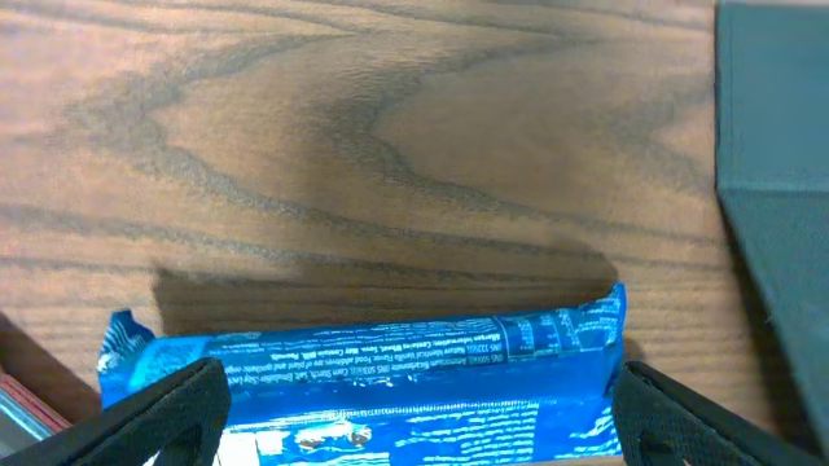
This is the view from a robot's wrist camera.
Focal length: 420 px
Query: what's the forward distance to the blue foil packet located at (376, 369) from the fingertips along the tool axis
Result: 0.019 m
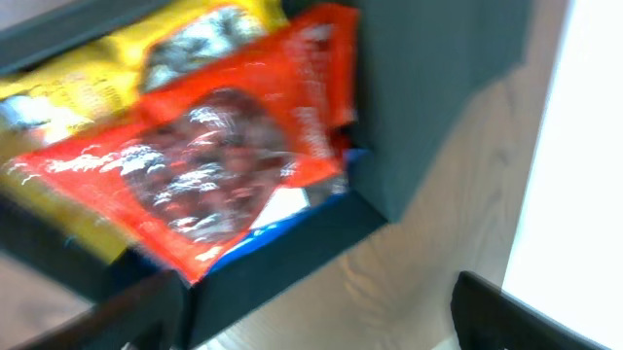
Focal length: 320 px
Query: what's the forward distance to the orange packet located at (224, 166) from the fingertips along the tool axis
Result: 0.064 m
